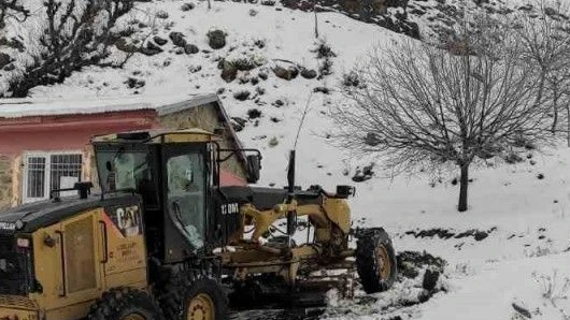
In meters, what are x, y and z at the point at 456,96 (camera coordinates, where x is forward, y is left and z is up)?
(19.91, -4.73, 1.76)

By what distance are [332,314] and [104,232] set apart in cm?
399

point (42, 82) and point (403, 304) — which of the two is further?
point (42, 82)

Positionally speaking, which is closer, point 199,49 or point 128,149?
point 128,149

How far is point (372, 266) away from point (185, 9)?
74.3ft

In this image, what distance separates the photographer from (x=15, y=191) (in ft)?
43.7

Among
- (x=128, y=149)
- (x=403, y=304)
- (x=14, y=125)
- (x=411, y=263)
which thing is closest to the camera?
(x=128, y=149)

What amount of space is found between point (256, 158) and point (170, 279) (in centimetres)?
207

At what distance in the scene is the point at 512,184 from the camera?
73.6ft

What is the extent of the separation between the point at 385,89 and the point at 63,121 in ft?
35.9

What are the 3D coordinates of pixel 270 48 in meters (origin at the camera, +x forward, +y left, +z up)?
(29.92, 0.64, 4.68)

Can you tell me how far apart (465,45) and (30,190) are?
526 inches

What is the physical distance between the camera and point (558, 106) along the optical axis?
25.7 meters

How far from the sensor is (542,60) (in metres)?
24.1

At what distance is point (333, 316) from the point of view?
9.99 meters

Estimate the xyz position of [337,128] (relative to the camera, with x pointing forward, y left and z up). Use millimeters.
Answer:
(26123, -1890, 1155)

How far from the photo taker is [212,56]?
2926 cm

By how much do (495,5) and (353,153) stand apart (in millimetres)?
18037

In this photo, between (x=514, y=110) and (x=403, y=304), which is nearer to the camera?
(x=403, y=304)

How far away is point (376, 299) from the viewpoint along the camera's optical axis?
11.1 metres

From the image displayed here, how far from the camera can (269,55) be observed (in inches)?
1163

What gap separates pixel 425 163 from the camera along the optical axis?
23267 mm

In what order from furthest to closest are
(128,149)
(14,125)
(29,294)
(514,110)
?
(514,110)
(14,125)
(128,149)
(29,294)
